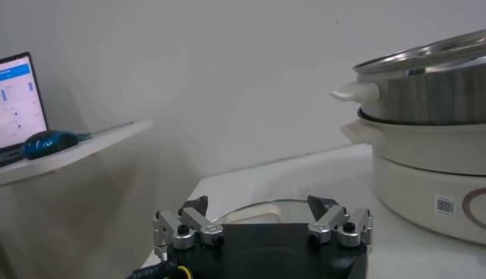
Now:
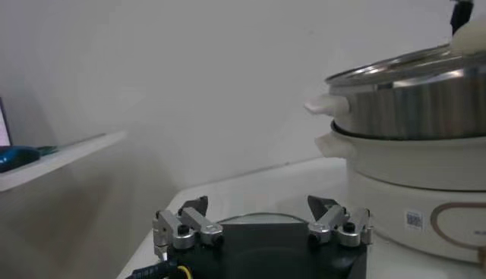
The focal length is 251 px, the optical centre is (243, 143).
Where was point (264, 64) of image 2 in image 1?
[288, 54]
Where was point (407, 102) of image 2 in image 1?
[441, 87]
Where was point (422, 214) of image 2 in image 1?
[454, 199]
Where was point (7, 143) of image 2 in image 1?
[45, 128]
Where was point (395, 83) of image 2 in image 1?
[427, 69]
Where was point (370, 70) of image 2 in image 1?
[399, 58]
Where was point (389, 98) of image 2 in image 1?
[421, 84]
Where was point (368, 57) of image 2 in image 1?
[395, 47]
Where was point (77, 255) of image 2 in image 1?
[105, 237]
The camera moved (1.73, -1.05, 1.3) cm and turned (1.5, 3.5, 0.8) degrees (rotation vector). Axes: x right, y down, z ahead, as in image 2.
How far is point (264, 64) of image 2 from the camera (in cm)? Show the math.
Match in image 1: (288, 54)
Lens distortion: small
Without the rotation = (288, 54) rotated by (-1.5, -3.5, -0.8) degrees = (271, 62)
Shift in x = 271 − 264 = 7 px, too small to triangulate
Estimated depth ≈ 63.4 cm
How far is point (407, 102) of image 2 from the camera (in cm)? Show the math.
Match in image 1: (441, 87)
Lens distortion: small
Without the rotation = (441, 87) rotated by (-1.5, -3.5, -0.8) degrees = (416, 94)
Shift in x = 416 − 407 = 9 px, too small to triangulate
Estimated depth ≈ 23.4 cm
